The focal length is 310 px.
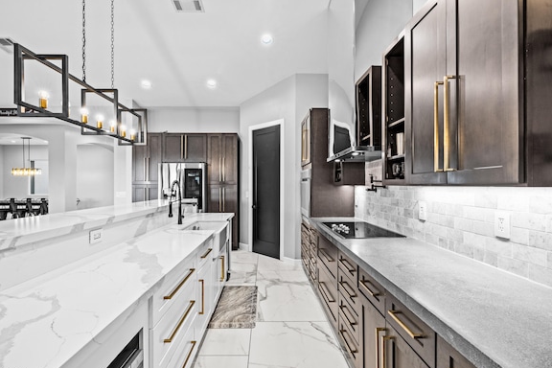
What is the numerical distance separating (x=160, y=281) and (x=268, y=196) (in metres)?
4.31

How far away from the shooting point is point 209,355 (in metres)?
2.38

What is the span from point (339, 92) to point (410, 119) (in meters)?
1.53

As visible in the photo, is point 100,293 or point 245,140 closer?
point 100,293

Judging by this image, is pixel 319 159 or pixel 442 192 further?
pixel 319 159

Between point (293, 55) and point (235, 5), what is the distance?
136 cm

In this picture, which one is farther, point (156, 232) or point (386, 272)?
point (156, 232)

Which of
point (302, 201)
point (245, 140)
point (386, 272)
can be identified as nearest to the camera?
point (386, 272)

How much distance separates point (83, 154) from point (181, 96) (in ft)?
18.7

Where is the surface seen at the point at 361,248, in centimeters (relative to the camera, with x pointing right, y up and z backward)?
(55, -42, -202)

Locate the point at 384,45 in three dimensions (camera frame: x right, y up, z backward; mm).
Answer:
(792, 1011, -2299)

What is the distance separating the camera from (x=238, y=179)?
631 cm

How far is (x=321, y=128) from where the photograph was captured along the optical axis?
4129 millimetres

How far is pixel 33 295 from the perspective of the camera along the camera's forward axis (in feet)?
3.93

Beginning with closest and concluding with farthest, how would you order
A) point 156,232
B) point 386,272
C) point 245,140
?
point 386,272
point 156,232
point 245,140

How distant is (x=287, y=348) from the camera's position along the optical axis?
2495mm

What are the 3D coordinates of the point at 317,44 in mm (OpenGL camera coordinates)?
(584, 1968, -4415)

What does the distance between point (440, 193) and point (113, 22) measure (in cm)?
394

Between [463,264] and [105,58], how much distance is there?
5.14 m

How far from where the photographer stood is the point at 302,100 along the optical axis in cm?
524

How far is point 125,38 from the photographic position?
13.4 ft

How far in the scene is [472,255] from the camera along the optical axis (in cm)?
170

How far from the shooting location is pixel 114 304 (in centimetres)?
110
